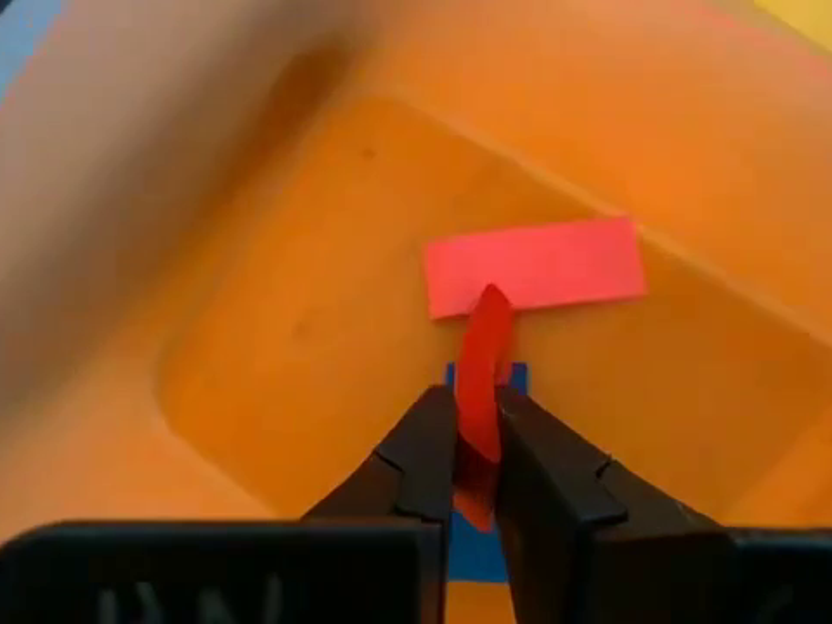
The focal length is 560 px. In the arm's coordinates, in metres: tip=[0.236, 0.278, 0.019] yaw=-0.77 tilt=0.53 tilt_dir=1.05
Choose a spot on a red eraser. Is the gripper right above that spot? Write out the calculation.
Red eraser: at (472, 403)
Spot straight below the gripper: (485, 415)
Gap right in the picture ≈ -0.001 m
Gap up in the picture ≈ 0.002 m
Picture right, in the arm's axes = (cos(yaw), sin(yaw)) = (cos(-0.77), sin(-0.77)) = (0.718, -0.696)
Picture up, in the arm's axes = (-sin(yaw), cos(yaw)) = (0.696, 0.718)
Move = gap right × picture right + gap up × picture up = -0.001 × (0.718, -0.696) + 0.002 × (0.696, 0.718) = (0.001, 0.002) m
Target = tip + move = (0.236, 0.278) + (0.001, 0.002) = (0.237, 0.280) m
Length of the move = √(0.001² + 0.002²) = 0.002 m
Lined up (within 0.02 m)? 0.002 < 0.02, so yes
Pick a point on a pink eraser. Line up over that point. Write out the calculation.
Pink eraser: at (534, 269)
Spot straight below the gripper: (485, 415)
Gap right in the picture ≈ 0.013 m
Gap up in the picture ≈ 0.034 m
Picture right, in the arm's axes = (cos(yaw), sin(yaw)) = (cos(-0.77), sin(-0.77)) = (0.718, -0.696)
Picture up, in the arm's axes = (-sin(yaw), cos(yaw)) = (0.696, 0.718)
Move = gap right × picture right + gap up × picture up = 0.013 × (0.718, -0.696) + 0.034 × (0.696, 0.718) = (0.033, 0.015) m
Target = tip + move = (0.236, 0.278) + (0.033, 0.015) = (0.269, 0.293) m
Length of the move = √(0.033² + 0.015²) = 0.036 m
Lined up already (within 0.02 m)? 0.036 ≥ 0.02, so no
